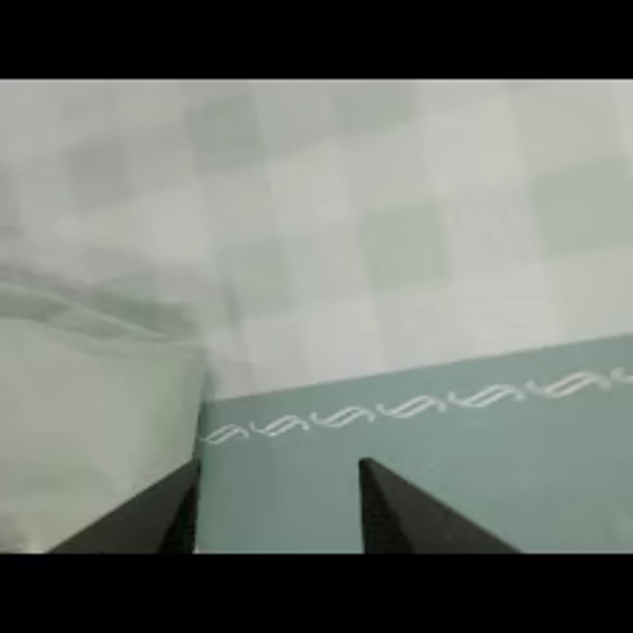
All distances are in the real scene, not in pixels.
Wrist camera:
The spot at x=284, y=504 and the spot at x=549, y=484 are 13.3 cm apart.
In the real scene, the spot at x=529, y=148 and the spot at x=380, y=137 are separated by 7.0 cm, point to point.
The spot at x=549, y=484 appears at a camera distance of 29.5 cm.
